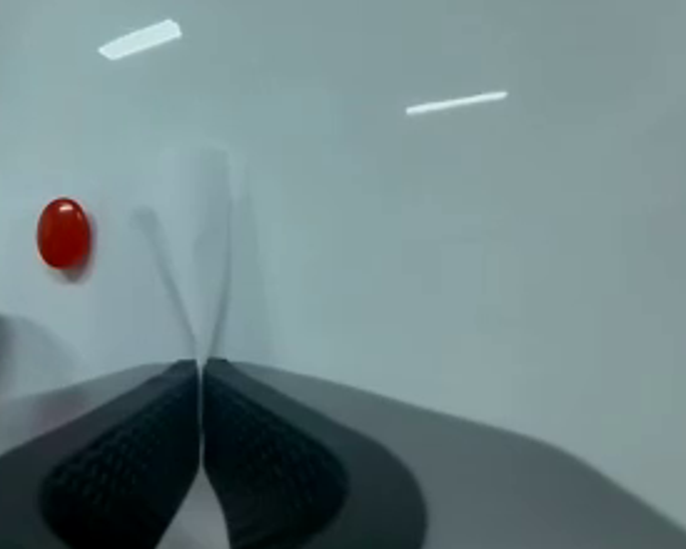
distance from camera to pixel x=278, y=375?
11.9 cm.
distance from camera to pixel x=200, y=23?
11.5 cm.
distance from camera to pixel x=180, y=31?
11.7 cm.
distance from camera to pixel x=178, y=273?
12.3 cm.
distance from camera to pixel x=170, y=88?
11.9 cm.
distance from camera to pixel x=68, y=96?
12.5 cm.
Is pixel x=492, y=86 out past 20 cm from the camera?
No.
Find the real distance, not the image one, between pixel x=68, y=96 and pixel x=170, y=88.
6.0 cm.
